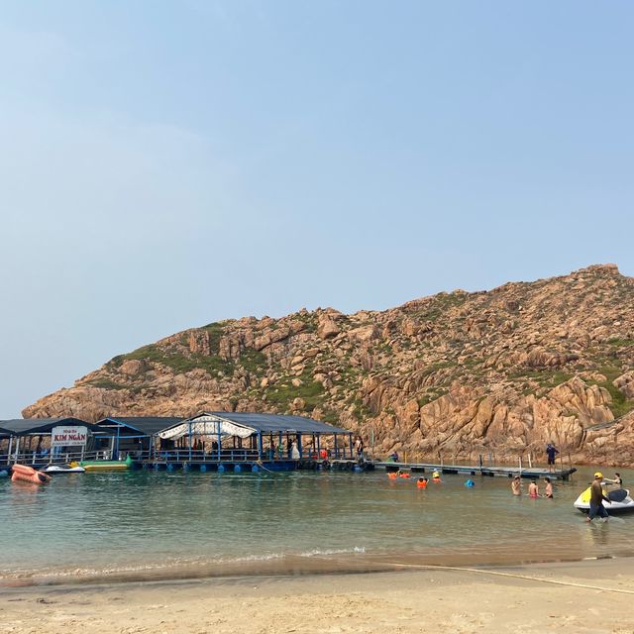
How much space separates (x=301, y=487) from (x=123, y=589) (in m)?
34.6

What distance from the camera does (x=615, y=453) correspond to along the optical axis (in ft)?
220

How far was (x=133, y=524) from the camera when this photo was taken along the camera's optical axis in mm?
30031

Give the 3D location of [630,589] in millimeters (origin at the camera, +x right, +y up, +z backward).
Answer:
(7971, -6938, -14758)

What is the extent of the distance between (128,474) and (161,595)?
2108 inches

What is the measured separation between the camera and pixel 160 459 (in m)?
73.6

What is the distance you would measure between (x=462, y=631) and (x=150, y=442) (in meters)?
69.7

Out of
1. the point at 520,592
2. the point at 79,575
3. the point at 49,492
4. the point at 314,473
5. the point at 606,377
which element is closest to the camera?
the point at 520,592

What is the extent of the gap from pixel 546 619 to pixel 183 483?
152 feet

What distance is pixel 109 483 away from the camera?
2108 inches

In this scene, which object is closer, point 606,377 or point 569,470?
point 569,470

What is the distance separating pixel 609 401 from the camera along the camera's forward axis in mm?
74375

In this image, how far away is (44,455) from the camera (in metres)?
69.9

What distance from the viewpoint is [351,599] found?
14.5 meters

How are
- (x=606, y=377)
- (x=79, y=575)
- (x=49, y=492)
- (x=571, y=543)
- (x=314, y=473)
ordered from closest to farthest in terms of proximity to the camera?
(x=79, y=575), (x=571, y=543), (x=49, y=492), (x=314, y=473), (x=606, y=377)

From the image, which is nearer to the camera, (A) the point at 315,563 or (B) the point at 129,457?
(A) the point at 315,563

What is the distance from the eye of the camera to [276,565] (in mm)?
20141

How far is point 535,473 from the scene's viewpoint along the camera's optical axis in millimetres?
55125

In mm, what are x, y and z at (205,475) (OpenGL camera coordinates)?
(-12149, -17332, -63281)

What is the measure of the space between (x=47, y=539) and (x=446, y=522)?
19.3 m

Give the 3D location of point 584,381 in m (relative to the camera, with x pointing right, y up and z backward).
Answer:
(36.35, -8.80, -78.75)

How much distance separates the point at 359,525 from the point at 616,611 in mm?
17663

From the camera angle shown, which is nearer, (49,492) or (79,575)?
(79,575)
